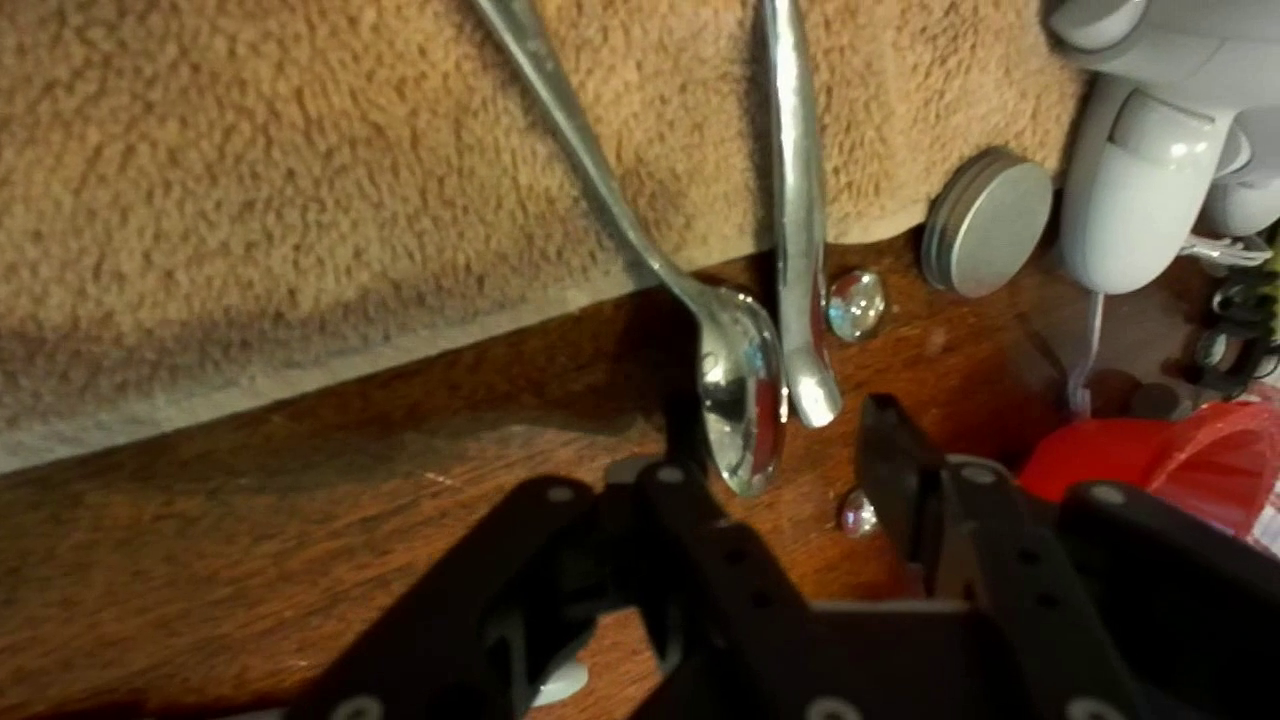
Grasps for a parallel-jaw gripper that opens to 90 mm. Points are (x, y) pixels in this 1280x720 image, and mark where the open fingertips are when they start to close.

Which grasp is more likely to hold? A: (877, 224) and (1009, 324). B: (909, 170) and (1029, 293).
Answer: B

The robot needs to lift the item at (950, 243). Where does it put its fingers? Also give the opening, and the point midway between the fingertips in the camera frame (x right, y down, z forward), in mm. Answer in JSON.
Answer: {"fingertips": [[943, 326], [1031, 116]], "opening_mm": 64, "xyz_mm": [101, -41, 219]}

